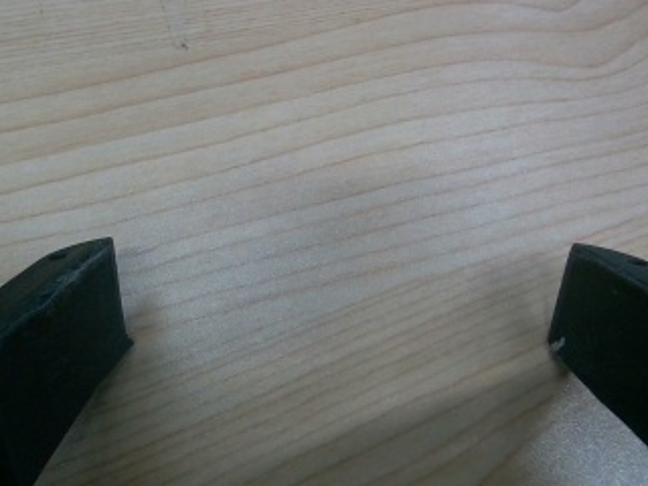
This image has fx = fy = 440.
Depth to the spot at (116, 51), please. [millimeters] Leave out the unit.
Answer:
156
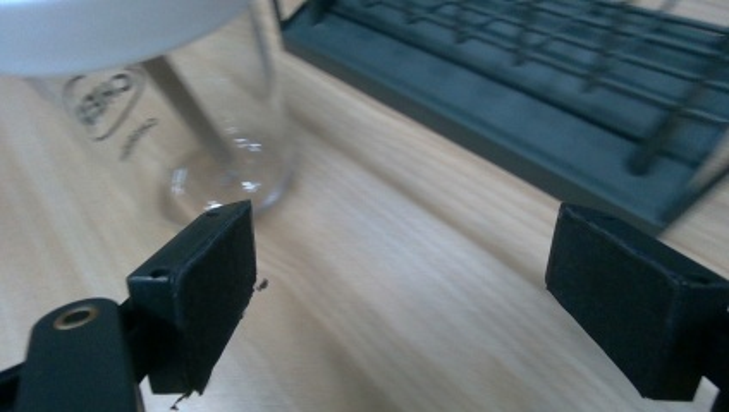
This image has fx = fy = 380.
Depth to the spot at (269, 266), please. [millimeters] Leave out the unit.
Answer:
151
